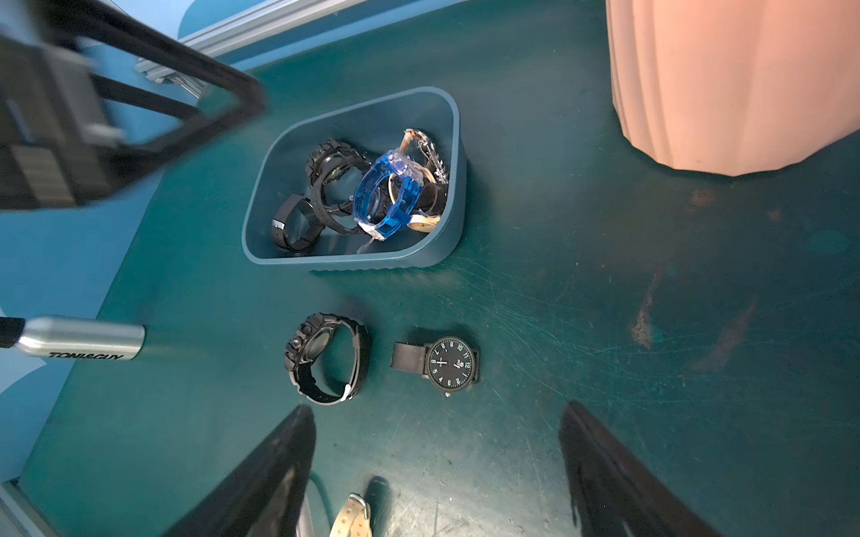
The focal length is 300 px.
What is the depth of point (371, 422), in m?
0.271
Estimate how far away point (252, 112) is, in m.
0.150
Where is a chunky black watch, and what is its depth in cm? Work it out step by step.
Pixel: (311, 338)
Opposite edges: (285, 351), (367, 367)
Size in the image = √((367 - 285)² + (367 - 351)²) = 84 px
Physical size ≈ 7.4 cm
Distance = focal length × physical size / size in the image = 300 × 7.4 / 84 = 26.4 cm
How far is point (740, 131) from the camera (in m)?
0.176
